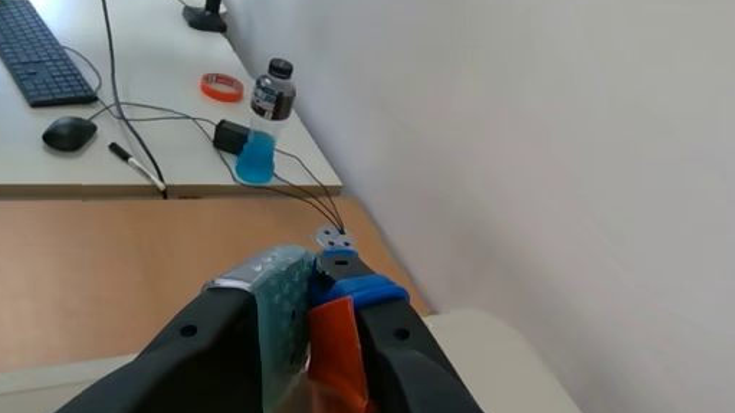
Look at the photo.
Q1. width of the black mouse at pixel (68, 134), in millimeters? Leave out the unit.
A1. 74

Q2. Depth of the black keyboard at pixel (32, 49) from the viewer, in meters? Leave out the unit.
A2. 1.06

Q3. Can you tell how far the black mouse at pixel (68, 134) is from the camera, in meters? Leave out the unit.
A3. 0.90

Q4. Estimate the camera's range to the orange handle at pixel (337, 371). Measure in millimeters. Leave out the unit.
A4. 106

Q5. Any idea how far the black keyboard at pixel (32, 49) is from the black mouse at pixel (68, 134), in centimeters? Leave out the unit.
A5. 30

